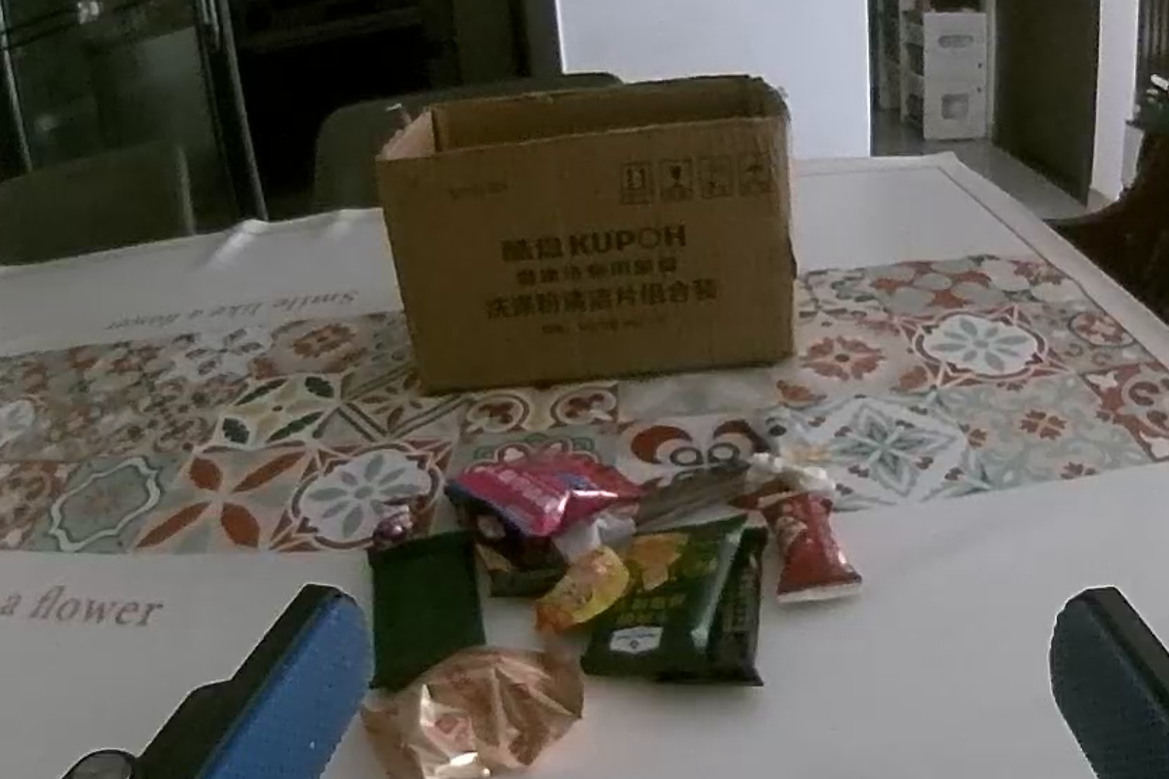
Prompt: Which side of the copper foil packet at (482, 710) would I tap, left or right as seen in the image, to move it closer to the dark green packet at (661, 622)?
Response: left

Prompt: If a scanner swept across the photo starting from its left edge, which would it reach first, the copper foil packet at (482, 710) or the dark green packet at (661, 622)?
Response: the copper foil packet

